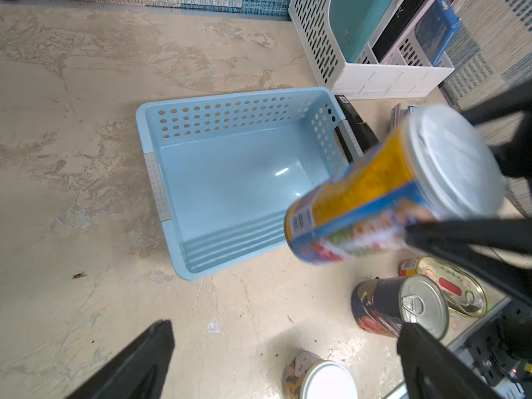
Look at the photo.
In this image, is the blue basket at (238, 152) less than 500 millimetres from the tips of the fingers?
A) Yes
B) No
A) Yes
